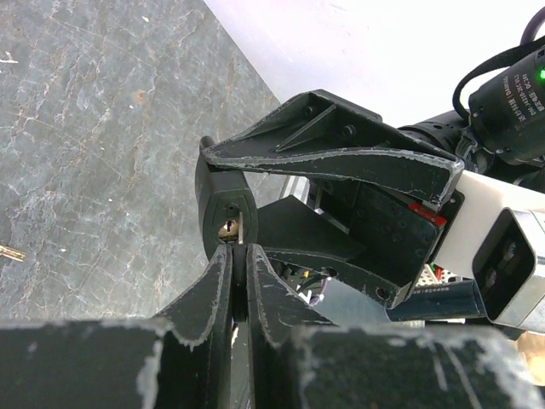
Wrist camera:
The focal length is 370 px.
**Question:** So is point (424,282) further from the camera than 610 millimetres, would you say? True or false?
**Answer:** True

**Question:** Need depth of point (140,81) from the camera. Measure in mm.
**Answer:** 449 millimetres from the camera.

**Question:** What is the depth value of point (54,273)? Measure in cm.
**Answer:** Roughly 31.5 centimetres.

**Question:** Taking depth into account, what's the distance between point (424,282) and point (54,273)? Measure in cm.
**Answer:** About 77.5 centimetres, straight-line.

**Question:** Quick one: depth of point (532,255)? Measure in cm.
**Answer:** Estimated at 15.7 centimetres.

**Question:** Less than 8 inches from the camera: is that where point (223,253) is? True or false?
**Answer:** True

